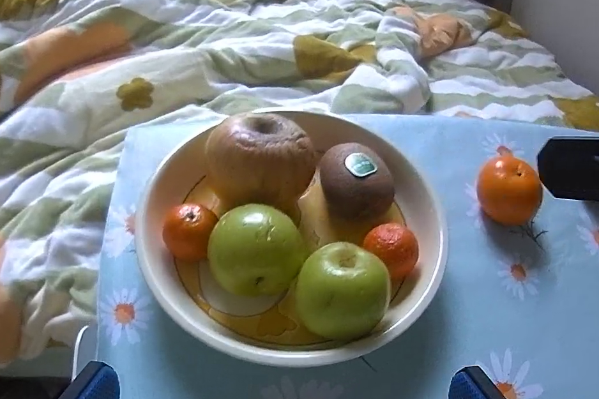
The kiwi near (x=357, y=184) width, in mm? 48 mm
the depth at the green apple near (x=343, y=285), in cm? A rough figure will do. 20 cm
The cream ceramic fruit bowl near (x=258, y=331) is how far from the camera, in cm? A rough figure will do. 23 cm
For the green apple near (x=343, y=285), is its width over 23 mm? yep
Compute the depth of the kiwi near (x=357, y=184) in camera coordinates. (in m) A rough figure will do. 0.25 m
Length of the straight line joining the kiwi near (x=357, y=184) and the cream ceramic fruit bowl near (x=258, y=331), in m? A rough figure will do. 0.11 m
